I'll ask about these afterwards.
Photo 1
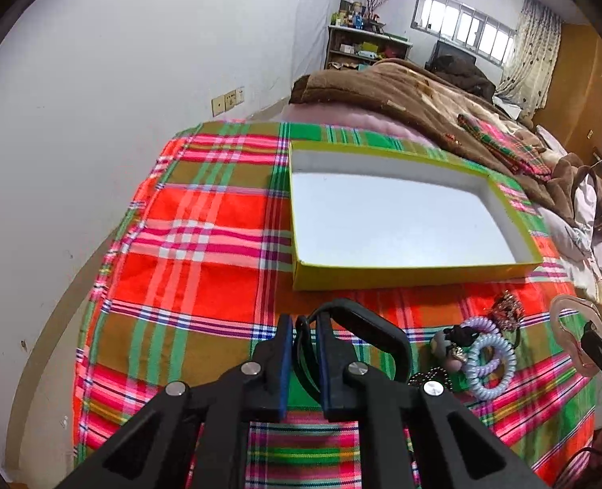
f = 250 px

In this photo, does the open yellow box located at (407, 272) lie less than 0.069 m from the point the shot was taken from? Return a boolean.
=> False
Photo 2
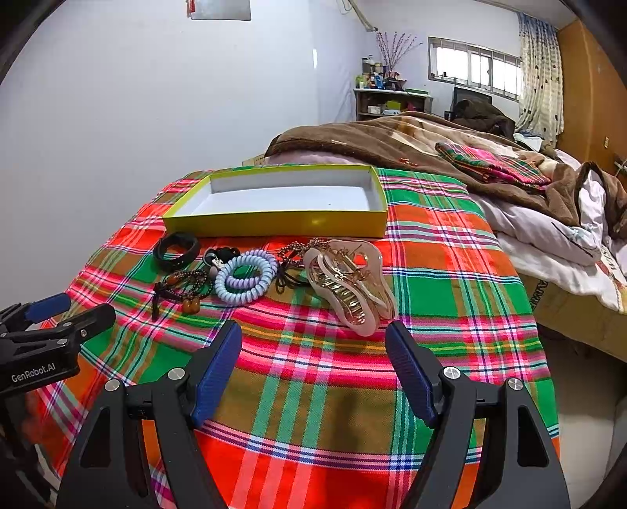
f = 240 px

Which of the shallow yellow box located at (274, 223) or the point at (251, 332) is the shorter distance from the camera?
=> point at (251, 332)
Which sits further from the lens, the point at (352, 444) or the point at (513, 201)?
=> point at (513, 201)
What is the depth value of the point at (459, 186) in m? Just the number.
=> 0.363
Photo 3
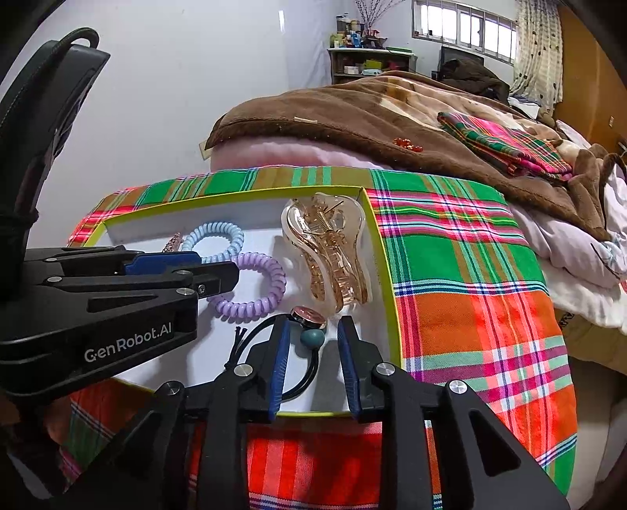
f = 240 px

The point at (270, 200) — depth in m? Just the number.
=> 0.185
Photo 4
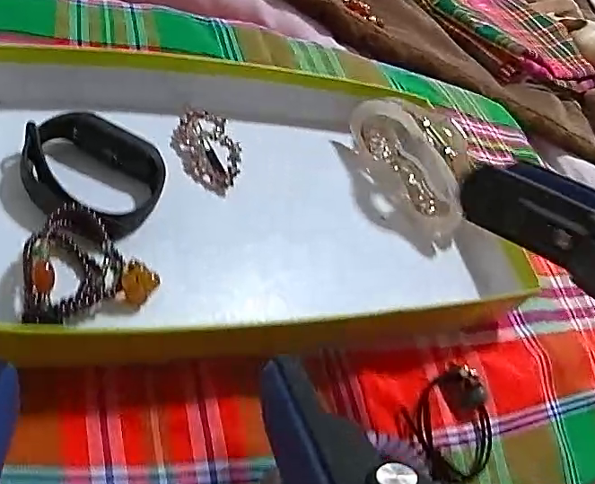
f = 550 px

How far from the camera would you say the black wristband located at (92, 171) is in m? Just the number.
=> 0.236
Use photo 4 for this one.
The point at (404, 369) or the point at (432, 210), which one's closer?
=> point at (404, 369)
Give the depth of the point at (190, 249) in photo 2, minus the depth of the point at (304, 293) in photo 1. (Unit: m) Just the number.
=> 0.072
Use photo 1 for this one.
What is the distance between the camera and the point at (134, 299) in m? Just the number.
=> 0.150
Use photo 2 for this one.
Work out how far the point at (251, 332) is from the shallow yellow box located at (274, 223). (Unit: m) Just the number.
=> 0.131
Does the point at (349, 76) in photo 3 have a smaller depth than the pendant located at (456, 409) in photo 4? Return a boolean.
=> False
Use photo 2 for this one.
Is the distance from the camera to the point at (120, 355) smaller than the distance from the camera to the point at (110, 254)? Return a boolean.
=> True
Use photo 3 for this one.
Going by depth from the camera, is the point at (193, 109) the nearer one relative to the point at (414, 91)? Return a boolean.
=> False
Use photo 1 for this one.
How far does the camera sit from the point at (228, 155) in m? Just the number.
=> 0.271
